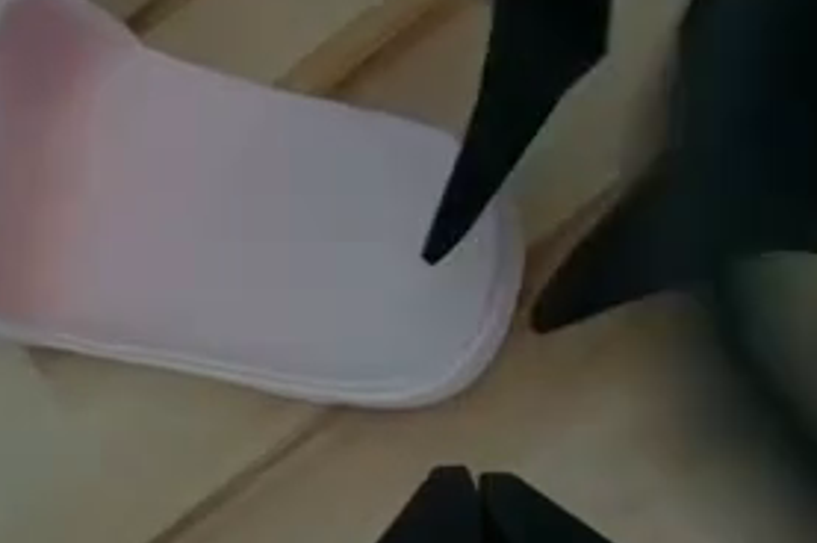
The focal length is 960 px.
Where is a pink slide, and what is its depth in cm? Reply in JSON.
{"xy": [84, 199], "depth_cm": 29.1}
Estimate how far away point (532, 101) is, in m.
0.175
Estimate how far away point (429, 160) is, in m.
0.277
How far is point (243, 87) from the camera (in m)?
0.293
